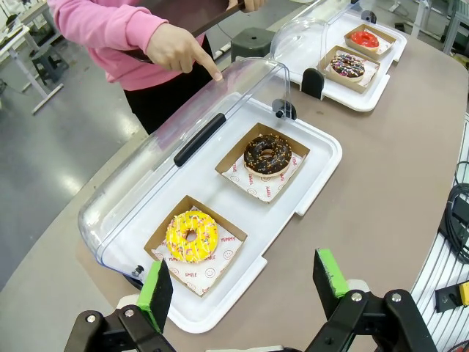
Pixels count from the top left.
In the real world, how wide is the chocolate donut seen at (267, 153), in m?
Answer: 0.091 m or so.
In the real world, how wide is the yellow donut seen at (194, 251), in m?
Answer: 0.094 m or so.
The cardboard box seen at (363, 27) is how far from the camera, in m?
Answer: Maybe 0.705 m.
